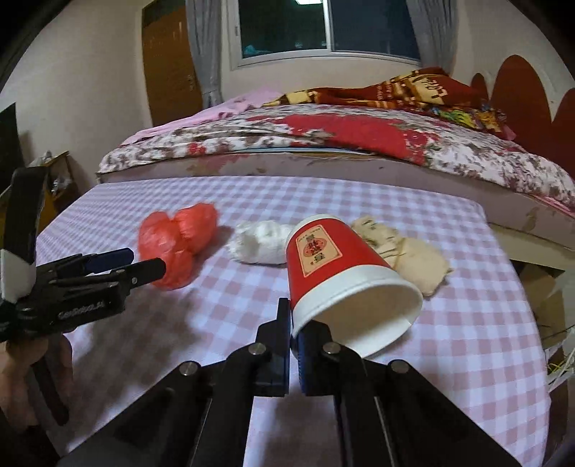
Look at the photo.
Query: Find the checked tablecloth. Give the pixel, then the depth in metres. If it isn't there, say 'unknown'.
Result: (x=467, y=323), 0.14 metres
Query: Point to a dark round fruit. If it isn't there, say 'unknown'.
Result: unknown
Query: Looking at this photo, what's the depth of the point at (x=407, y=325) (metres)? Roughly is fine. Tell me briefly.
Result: The point at (x=407, y=325) lies at roughly 0.12 metres from the camera.
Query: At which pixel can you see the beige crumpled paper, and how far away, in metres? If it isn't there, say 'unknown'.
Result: (x=410, y=259), 0.17 metres
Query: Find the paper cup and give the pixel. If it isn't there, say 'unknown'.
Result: (x=334, y=273)
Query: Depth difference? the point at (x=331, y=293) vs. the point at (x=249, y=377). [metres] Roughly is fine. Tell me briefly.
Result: The point at (x=331, y=293) sits deeper in the scene than the point at (x=249, y=377), by 0.02 metres.
